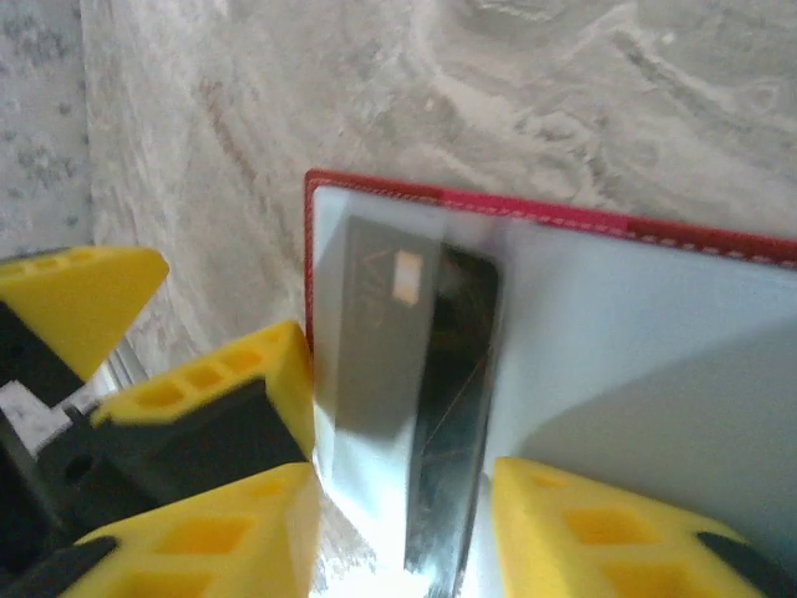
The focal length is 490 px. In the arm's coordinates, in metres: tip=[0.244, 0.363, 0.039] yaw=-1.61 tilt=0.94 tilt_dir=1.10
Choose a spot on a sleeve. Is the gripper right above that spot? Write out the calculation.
Sleeve: at (623, 374)
Where the gripper would land: (475, 456)
Error right in the image ≈ 0.031 m
Error up in the image ≈ 0.024 m
Image right, in the arm's axes = (cos(yaw), sin(yaw)) = (cos(-1.61), sin(-1.61)) = (-0.039, -0.999)
Image up, in the arm's axes = (-sin(yaw), cos(yaw)) = (0.999, -0.039)
Move = error right × image right + error up × image up = 0.031 × (-0.039, -0.999) + 0.024 × (0.999, -0.039) = (0.023, -0.032) m
Goal = tip + move = (0.244, 0.363) + (0.023, -0.032) = (0.267, 0.331) m
Distance to move = √(0.023² + (-0.032)²) = 0.039 m
Lined up (within 0.02 m)? 0.039 ≥ 0.02, so no
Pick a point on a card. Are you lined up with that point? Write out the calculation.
Card: at (430, 399)
Where the gripper would land: (475, 456)
Error right in the image ≈ -0.013 m
Error up in the image ≈ 0.010 m
Image right, in the arm's axes = (cos(yaw), sin(yaw)) = (cos(-1.61), sin(-1.61)) = (-0.039, -0.999)
Image up, in the arm's axes = (-sin(yaw), cos(yaw)) = (0.999, -0.039)
Move = error right × image right + error up × image up = -0.013 × (-0.039, -0.999) + 0.010 × (0.999, -0.039) = (0.010, 0.013) m
Goal = tip + move = (0.244, 0.363) + (0.010, 0.013) = (0.254, 0.376) m
Distance to move = √(0.010² + 0.013²) = 0.016 m
Lined up (within 0.02 m)? 0.016 < 0.02, so yes
